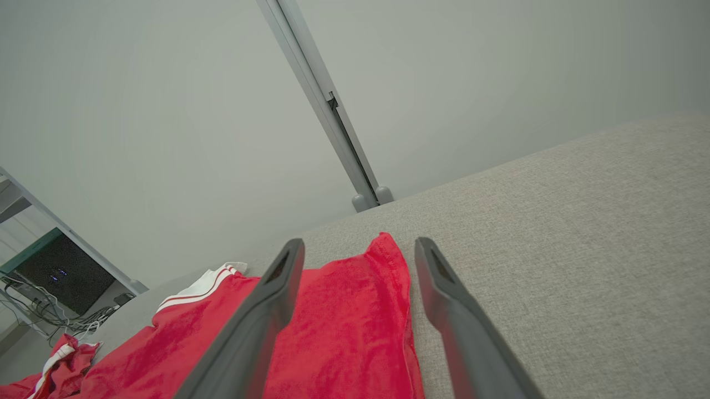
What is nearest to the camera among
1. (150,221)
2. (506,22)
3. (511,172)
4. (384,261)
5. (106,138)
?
(384,261)

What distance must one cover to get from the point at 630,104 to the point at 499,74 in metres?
0.30

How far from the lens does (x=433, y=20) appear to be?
52.7 centimetres

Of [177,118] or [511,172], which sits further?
[177,118]

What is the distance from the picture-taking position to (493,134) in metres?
0.63

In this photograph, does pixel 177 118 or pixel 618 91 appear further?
pixel 177 118

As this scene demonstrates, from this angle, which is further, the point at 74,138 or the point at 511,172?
the point at 74,138

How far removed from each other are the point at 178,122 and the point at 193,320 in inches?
22.63

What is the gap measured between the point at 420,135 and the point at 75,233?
119.9cm

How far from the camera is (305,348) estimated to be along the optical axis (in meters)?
0.22

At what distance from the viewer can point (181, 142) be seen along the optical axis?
2.344ft

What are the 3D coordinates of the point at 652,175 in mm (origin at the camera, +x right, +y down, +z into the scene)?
(278, -42, 241)

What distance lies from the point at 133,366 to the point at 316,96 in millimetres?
583

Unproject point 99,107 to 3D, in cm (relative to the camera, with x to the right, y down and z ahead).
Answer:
(-65.9, -29.2, 68.0)

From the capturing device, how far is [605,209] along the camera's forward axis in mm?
235

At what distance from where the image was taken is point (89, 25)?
58.0 centimetres

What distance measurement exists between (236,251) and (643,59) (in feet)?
3.74

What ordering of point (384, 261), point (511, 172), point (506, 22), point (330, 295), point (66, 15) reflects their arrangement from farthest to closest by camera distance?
point (66, 15) > point (506, 22) > point (511, 172) > point (384, 261) > point (330, 295)

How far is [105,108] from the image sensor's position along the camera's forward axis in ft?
2.23

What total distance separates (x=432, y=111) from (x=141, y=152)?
775mm

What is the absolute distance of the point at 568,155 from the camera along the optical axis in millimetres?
326

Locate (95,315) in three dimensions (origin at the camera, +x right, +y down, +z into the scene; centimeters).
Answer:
(-146.3, 53.8, 148.4)

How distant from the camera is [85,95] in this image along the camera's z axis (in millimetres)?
664
